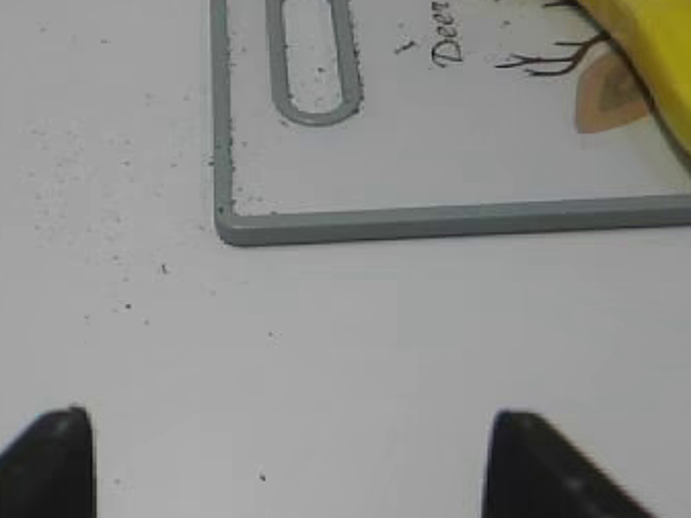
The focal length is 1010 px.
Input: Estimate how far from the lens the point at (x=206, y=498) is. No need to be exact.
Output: 336 millimeters
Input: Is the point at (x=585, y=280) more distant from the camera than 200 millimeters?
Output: Yes
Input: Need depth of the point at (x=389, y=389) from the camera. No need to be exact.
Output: 363 millimeters
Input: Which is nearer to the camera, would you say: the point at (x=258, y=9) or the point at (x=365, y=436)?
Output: The point at (x=365, y=436)
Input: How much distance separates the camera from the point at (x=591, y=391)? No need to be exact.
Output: 364 millimeters
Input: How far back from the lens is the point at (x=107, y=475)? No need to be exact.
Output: 340 millimeters
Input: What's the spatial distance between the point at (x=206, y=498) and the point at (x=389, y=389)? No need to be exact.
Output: 75 millimeters
